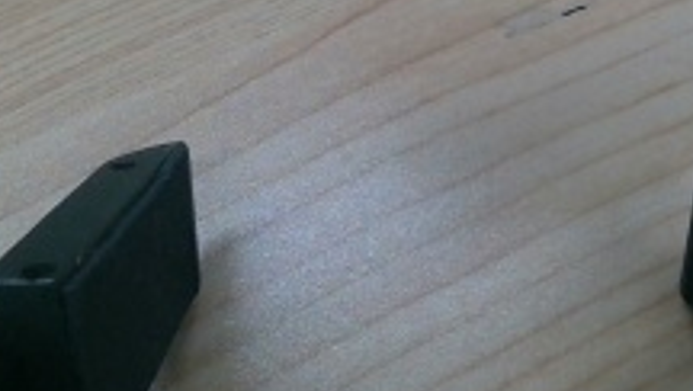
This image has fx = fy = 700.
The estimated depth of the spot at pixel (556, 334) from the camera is 10.1 centimeters.
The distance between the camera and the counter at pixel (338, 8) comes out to 12.7 centimeters.
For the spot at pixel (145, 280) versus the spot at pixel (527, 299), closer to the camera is the spot at pixel (145, 280).
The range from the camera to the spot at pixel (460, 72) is 12.0 centimeters.
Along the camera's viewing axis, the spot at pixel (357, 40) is 12.4 centimeters out.
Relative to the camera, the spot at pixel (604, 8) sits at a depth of 12.5 centimeters.
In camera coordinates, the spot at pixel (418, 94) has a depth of 11.8 centimeters.
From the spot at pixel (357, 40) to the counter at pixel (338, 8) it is 0.8 centimeters.
